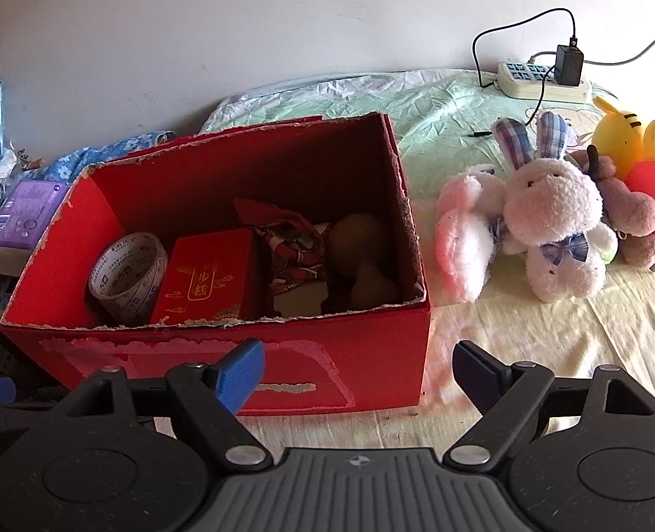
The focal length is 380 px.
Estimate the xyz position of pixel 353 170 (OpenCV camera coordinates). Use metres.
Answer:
(0.022, -0.082, 0.320)

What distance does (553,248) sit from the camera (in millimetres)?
260

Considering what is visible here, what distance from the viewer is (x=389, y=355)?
0.194m

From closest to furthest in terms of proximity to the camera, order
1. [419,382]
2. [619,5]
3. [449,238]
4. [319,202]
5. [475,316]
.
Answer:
[419,382]
[449,238]
[475,316]
[319,202]
[619,5]

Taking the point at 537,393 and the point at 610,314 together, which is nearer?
the point at 537,393

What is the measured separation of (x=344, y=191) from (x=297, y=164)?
49mm

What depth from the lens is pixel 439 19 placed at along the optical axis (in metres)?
0.539

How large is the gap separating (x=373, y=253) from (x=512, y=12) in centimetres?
56.0

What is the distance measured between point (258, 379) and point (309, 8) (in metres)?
0.629

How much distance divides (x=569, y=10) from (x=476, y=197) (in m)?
0.565

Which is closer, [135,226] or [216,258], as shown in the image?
[216,258]

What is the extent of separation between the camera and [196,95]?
0.665 m

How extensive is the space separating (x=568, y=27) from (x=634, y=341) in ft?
1.977

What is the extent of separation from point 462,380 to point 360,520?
0.086 metres

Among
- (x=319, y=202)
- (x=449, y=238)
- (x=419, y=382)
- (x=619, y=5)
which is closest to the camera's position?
(x=419, y=382)

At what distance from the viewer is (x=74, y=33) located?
0.534 meters

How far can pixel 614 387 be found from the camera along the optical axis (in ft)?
0.236

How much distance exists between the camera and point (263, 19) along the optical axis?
1.817 feet

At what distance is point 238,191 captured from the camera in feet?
1.104

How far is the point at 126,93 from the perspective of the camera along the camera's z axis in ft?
2.135

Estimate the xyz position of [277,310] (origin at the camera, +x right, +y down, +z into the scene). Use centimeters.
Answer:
(-3.7, 3.3, 28.3)

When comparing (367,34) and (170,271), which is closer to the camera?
(170,271)

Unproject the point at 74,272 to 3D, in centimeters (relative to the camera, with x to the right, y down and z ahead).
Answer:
(-22.6, 0.8, 28.7)
